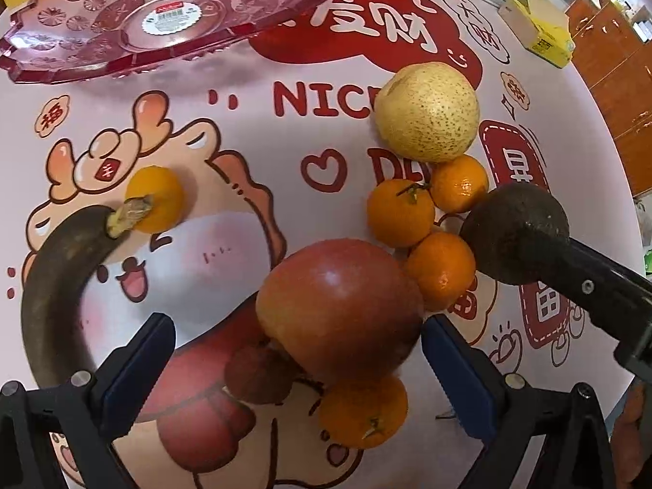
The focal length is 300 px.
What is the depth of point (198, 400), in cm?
13.4
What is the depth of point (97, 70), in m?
0.098
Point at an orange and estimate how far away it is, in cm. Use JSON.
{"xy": [399, 216], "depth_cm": 14.6}
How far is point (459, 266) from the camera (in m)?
0.134
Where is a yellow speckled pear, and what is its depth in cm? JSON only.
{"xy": [426, 109], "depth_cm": 13.2}
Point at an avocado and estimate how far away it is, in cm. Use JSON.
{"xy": [512, 209], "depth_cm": 11.4}
